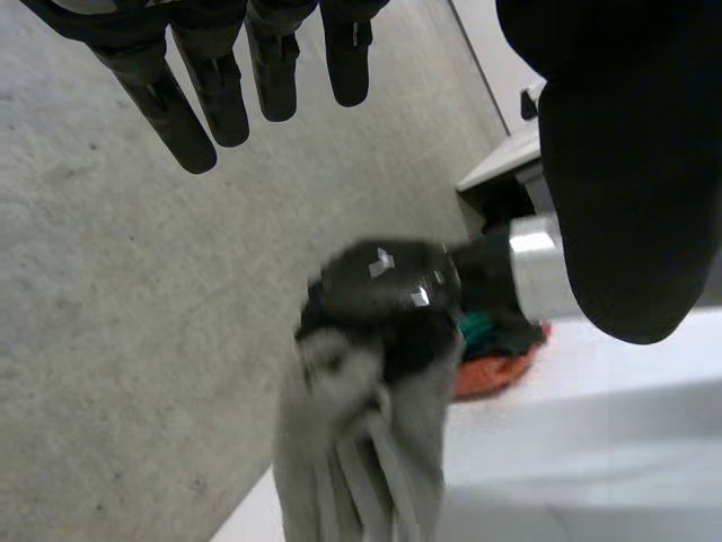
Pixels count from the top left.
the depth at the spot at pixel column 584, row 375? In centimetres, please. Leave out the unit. 54
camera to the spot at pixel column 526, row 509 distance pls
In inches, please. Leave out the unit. 16
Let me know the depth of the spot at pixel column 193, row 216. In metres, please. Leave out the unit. 0.77
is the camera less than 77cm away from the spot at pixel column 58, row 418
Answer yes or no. Yes.
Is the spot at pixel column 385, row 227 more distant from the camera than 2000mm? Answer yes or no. No.
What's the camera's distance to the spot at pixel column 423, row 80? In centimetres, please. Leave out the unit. 165
